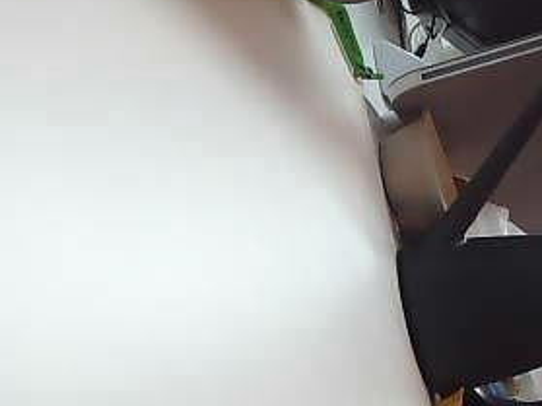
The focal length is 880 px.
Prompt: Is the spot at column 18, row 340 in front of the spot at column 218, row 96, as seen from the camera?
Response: yes

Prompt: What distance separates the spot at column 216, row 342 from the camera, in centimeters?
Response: approx. 35.2 centimetres

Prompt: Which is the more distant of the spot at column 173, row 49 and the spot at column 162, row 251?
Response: the spot at column 173, row 49

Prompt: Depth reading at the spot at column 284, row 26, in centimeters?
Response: approx. 60.8 centimetres

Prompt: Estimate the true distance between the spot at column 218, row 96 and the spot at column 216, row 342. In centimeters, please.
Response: approx. 13.5 centimetres

